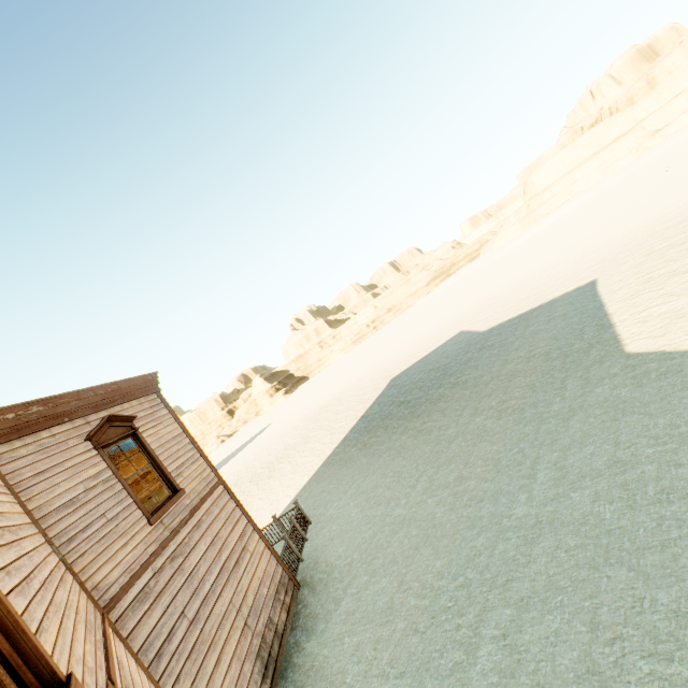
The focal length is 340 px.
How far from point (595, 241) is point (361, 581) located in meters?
27.6

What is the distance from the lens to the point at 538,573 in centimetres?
556

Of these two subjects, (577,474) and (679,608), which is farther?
(577,474)

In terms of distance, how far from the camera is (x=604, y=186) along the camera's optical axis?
5359 cm

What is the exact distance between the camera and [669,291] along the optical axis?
1116 cm

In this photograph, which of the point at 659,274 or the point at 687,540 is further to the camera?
the point at 659,274

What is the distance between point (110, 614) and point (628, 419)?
10031mm

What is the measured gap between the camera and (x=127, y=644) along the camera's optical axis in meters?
4.90

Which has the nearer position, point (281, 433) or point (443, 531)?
point (443, 531)

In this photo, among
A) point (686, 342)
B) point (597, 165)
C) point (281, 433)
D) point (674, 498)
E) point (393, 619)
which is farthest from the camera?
point (597, 165)

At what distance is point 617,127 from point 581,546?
9001cm

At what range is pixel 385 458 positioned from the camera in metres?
13.7

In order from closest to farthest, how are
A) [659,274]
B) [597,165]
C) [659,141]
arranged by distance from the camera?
[659,274] < [659,141] < [597,165]

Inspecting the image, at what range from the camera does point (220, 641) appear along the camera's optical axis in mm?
6383

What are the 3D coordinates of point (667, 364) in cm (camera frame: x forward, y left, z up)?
(807, -758, -49)

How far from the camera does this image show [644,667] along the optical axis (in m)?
3.83

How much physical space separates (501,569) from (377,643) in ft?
8.66

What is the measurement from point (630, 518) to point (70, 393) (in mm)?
9973

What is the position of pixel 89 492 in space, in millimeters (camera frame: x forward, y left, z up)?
(5945, 4394, -2573)

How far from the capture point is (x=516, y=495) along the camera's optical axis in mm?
7402

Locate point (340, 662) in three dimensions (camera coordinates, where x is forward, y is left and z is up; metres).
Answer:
(6.43, 0.07, -5.96)

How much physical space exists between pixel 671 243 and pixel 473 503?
605 inches

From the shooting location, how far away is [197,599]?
6488 millimetres
